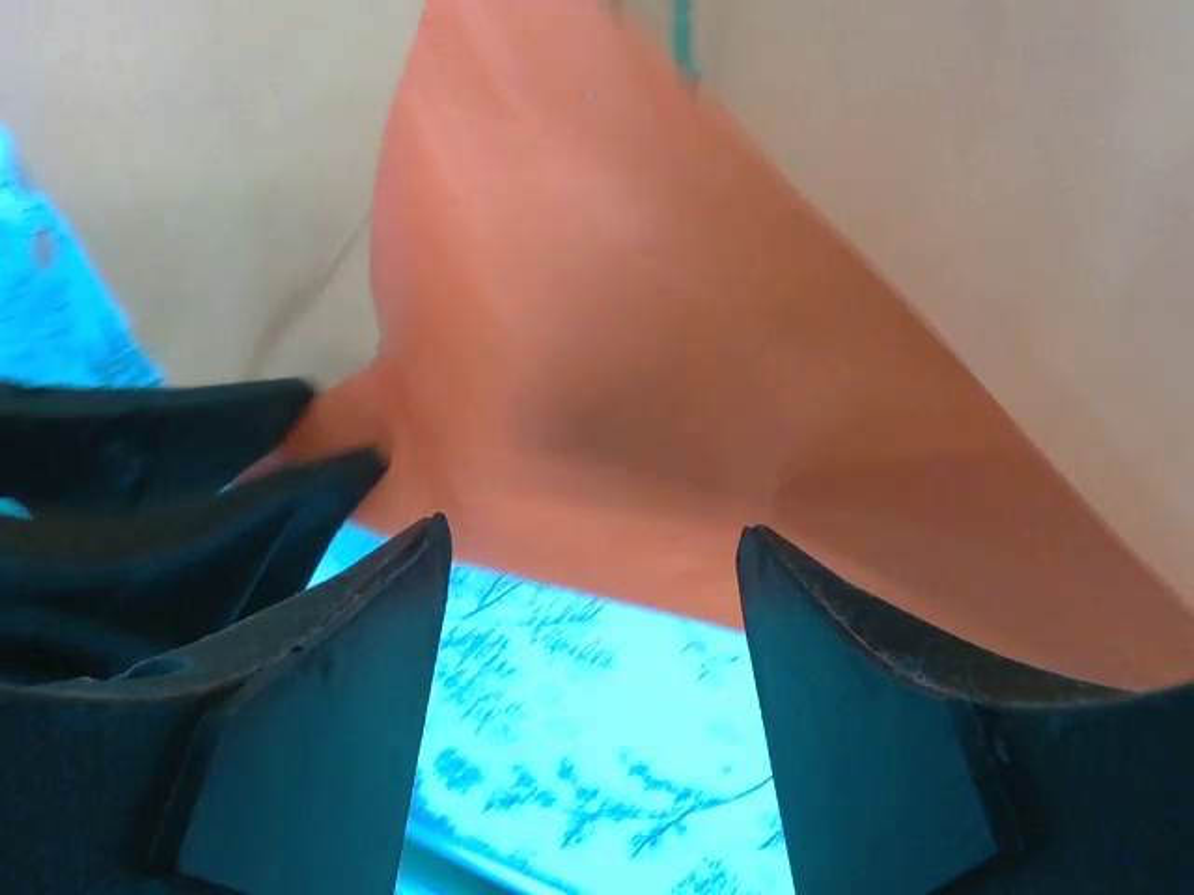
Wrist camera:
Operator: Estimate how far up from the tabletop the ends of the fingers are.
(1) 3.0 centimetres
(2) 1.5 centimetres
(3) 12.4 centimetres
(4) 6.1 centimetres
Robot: 4
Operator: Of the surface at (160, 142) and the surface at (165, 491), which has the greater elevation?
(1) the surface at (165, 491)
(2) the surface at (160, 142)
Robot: 1
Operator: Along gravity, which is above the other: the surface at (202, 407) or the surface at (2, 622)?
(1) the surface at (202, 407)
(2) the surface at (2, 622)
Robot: 2
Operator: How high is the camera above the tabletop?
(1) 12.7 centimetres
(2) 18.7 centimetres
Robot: 2
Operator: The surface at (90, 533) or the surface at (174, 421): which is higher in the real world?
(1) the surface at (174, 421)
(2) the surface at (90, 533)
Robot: 2
